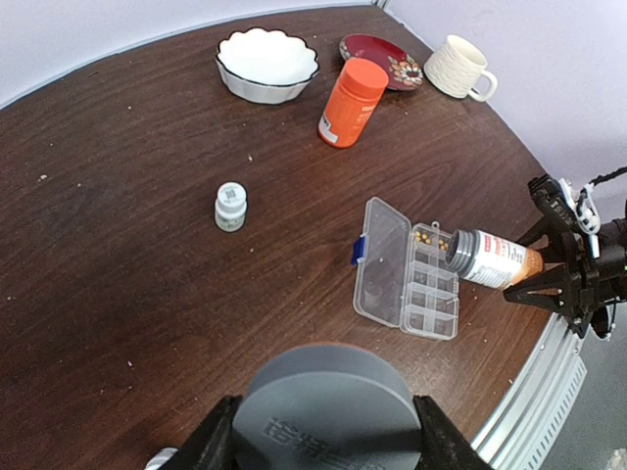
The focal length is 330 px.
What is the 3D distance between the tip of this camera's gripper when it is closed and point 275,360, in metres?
0.030

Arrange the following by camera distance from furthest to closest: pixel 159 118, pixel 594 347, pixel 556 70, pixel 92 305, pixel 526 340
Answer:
pixel 556 70
pixel 594 347
pixel 526 340
pixel 159 118
pixel 92 305

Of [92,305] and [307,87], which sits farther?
[307,87]

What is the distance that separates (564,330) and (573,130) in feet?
1.312

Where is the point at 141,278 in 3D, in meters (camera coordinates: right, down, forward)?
(-0.170, 0.032, 0.278)

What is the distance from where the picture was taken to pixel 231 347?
279mm

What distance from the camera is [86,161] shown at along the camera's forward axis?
0.994ft

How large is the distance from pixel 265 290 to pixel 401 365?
0.515ft

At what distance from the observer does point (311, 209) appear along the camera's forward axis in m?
0.360

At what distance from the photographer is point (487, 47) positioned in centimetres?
56.6

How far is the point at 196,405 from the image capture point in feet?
0.818

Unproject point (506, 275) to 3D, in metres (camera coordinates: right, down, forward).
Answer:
(0.185, 0.031, 0.297)

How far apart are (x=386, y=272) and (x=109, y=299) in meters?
0.281

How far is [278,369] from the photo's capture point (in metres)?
0.076

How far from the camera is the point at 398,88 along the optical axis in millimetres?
478

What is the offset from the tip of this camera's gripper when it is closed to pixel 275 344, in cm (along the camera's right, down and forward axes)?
(-4.4, 3.8, 19.9)

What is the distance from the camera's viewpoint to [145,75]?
0.373 meters

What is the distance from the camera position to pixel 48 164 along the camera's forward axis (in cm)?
28.6

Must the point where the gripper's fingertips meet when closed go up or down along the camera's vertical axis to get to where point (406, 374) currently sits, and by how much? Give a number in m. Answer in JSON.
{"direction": "down", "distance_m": 0.080}

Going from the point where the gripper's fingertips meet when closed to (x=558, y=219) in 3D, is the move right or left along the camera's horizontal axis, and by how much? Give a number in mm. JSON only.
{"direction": "right", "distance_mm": 207}

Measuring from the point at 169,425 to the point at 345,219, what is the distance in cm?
27.5

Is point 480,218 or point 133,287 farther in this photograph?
point 480,218

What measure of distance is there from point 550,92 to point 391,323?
22.93 inches

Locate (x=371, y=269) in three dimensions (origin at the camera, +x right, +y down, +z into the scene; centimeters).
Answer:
(5.2, 2.6, 34.4)

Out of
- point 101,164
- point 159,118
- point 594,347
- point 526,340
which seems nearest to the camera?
point 101,164

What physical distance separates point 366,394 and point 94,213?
33.3 centimetres

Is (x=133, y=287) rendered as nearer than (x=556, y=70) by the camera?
Yes
